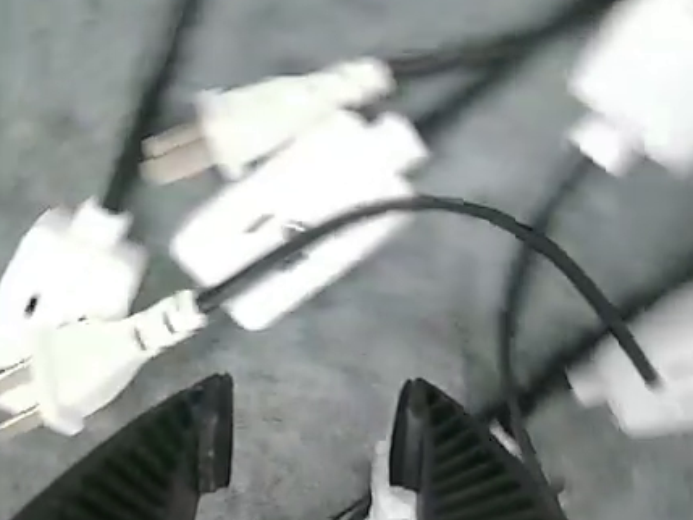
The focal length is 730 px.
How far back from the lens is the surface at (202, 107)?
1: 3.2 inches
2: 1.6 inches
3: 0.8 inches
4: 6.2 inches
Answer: 4
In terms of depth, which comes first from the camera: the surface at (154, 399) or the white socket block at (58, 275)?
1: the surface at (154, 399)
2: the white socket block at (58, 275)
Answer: 2
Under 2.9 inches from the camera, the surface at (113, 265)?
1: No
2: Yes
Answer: 1
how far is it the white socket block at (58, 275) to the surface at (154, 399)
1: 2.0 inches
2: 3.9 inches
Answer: 1
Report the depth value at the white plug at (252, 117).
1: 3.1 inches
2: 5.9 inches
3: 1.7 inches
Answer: 2
